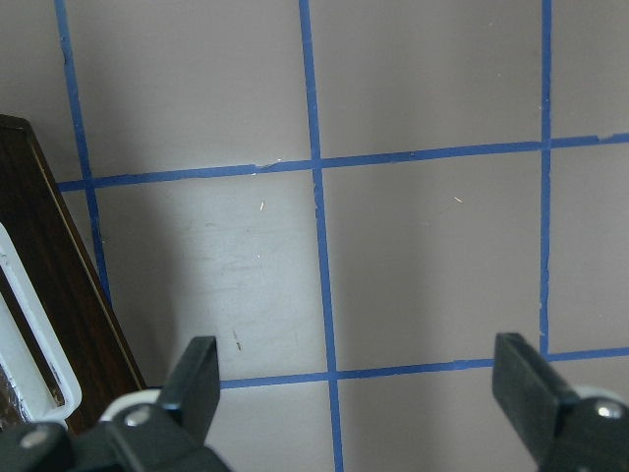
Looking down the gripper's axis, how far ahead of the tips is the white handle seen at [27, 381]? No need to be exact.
~0.15 metres.
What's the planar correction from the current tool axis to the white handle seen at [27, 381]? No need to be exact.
Left 0.23 metres / down 0.10 metres.
